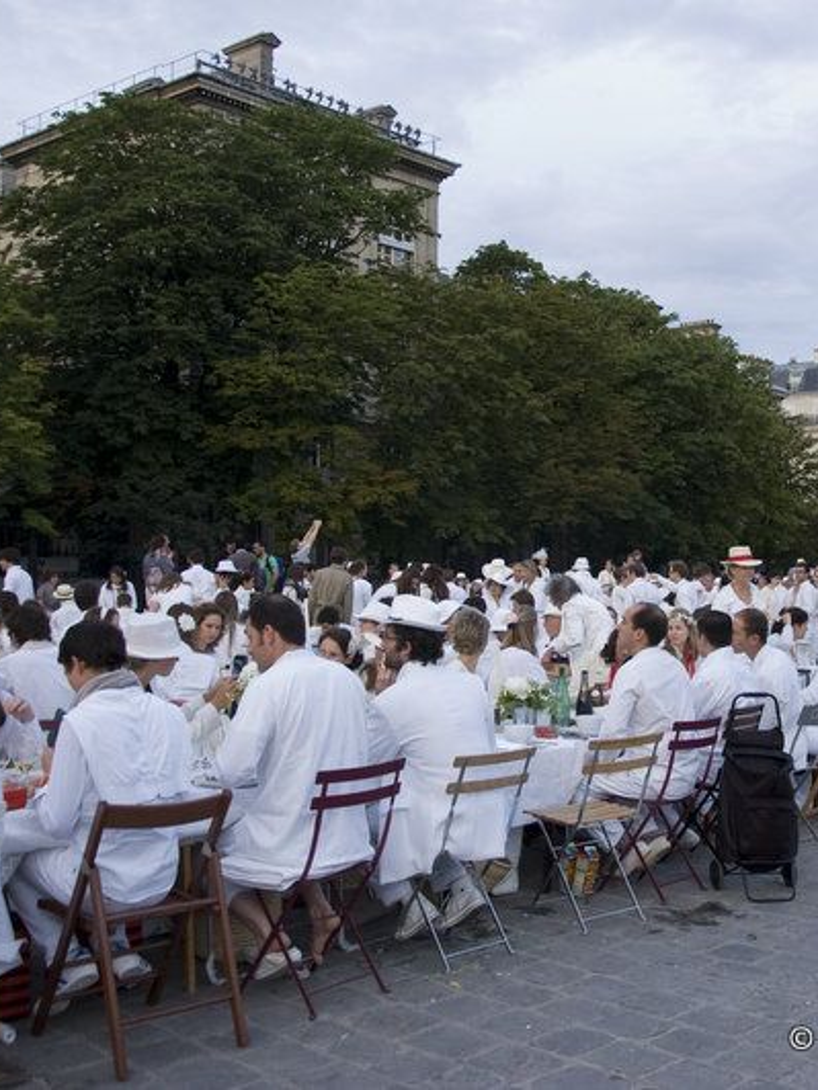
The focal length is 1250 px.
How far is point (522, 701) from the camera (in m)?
8.477
